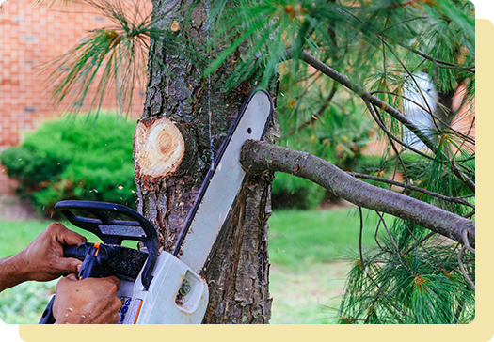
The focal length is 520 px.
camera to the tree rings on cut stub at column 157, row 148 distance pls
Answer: Roughly 117.9 centimetres.
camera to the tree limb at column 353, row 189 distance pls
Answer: Roughly 103.1 centimetres.
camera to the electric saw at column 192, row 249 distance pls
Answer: Roughly 113.6 centimetres.
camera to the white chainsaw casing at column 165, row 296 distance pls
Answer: Roughly 106.1 centimetres.
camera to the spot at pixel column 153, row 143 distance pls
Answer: Roughly 118.3 centimetres.
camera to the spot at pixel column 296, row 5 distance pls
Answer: Roughly 76.7 centimetres.
